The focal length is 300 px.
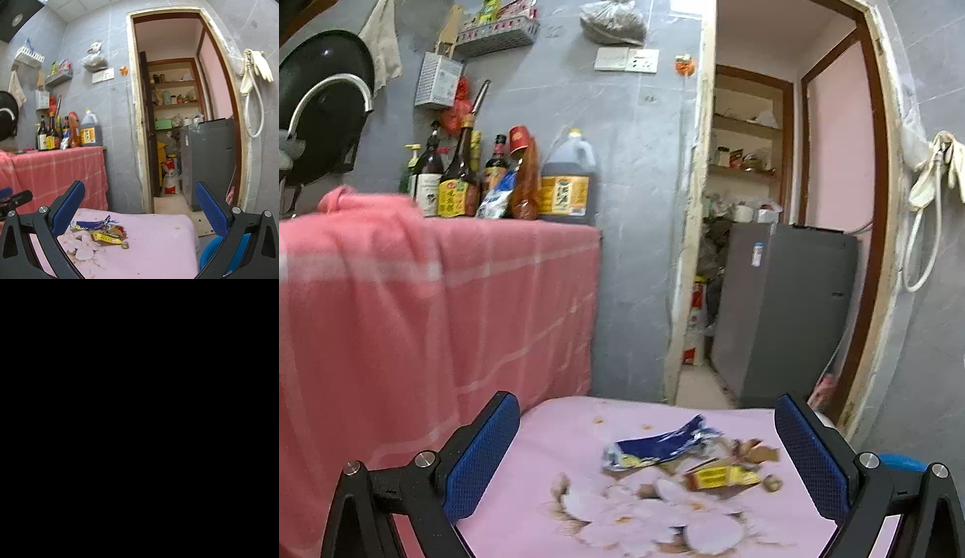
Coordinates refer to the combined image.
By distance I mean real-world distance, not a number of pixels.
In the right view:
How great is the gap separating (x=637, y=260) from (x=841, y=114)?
1.52m

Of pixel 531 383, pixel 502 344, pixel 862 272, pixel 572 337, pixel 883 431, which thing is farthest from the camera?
pixel 862 272

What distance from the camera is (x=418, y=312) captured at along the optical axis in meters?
0.14

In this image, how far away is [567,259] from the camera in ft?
1.48

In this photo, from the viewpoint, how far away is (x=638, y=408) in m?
0.40

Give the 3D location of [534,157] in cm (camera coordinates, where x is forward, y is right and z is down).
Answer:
(62.3, -20.0, -27.5)

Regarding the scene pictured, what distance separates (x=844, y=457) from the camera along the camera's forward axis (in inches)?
2.12

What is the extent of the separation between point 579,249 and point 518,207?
0.22 metres

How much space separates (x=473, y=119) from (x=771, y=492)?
0.88 m

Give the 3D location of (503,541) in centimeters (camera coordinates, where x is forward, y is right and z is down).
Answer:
(15.9, -10.1, 20.4)

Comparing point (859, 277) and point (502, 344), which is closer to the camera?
point (502, 344)

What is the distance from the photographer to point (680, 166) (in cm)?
73.3

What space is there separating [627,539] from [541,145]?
2.754 ft

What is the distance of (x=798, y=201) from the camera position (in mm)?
1739

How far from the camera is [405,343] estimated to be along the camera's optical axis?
0.416 ft

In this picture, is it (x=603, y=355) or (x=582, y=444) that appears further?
(x=603, y=355)

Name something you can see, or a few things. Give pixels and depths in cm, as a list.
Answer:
- yellow packet (717, 477): 23.8 cm
- crumpled blue-and-yellow wrapper (657, 445): 30.8 cm

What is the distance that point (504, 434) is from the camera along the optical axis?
0.295 ft
